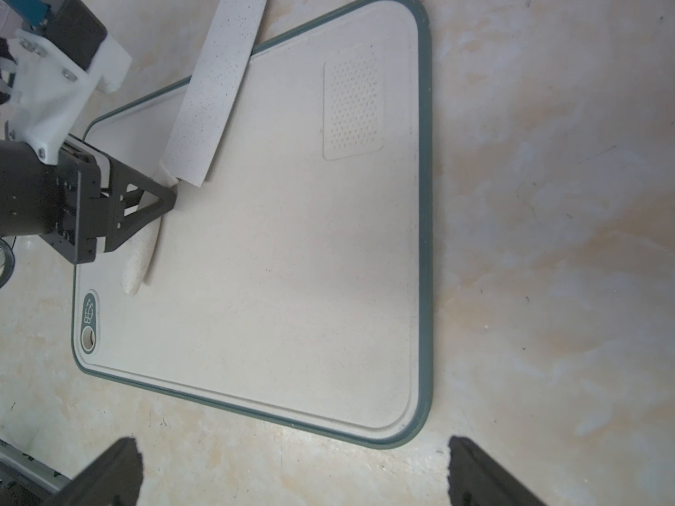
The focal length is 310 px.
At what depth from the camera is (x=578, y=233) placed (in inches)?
6.87

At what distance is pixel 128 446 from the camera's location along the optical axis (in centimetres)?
7.9

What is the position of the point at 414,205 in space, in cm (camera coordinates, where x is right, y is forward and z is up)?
(4.7, 20.1, 2.7)

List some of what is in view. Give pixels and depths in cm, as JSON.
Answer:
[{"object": "knife", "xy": [213, 97], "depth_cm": 27.0}]

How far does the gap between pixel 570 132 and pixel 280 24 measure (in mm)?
218

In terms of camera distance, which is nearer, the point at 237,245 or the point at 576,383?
the point at 576,383

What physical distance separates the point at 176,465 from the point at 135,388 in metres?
0.085

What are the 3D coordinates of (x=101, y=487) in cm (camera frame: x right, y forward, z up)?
(-5.7, 6.7, -5.3)

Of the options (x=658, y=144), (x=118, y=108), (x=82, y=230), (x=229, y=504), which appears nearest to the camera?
(x=658, y=144)

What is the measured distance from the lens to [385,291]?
20.3 centimetres

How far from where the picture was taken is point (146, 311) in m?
0.289

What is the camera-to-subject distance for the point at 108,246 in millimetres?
212

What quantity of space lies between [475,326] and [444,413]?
0.170 feet

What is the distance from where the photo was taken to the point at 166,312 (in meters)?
0.278

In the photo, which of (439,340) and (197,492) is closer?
(439,340)

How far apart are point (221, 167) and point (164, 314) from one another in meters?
0.142

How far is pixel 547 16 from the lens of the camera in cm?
18.7

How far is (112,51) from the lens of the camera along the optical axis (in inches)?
7.49
